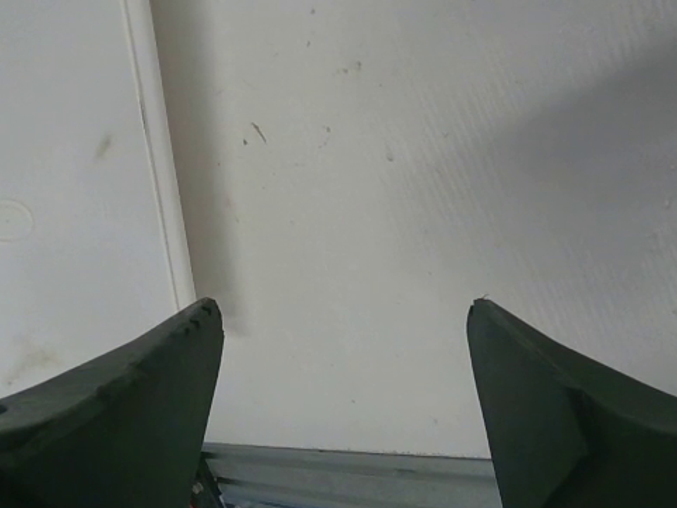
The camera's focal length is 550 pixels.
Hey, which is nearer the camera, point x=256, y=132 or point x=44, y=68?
point x=44, y=68

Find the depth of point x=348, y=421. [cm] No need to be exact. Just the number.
39

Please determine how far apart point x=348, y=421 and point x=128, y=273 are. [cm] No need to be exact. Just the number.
18

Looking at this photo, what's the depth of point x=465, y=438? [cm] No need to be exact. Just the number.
33

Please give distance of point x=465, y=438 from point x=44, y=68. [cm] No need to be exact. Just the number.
31

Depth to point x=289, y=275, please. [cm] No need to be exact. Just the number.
37

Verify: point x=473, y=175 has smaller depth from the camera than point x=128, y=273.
yes

